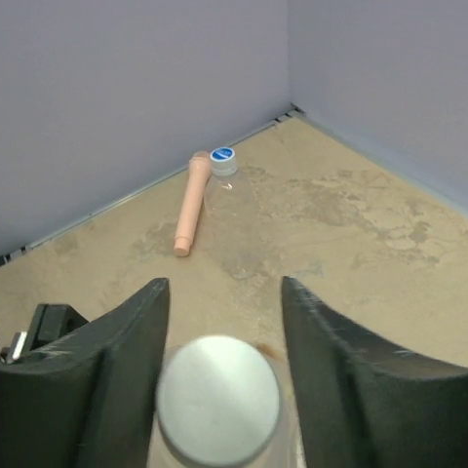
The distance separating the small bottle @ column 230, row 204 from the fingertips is 348 millimeters.
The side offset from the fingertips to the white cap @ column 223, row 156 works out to 4 millimeters to the left.
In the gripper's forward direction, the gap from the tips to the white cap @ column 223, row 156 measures 280 millimeters.
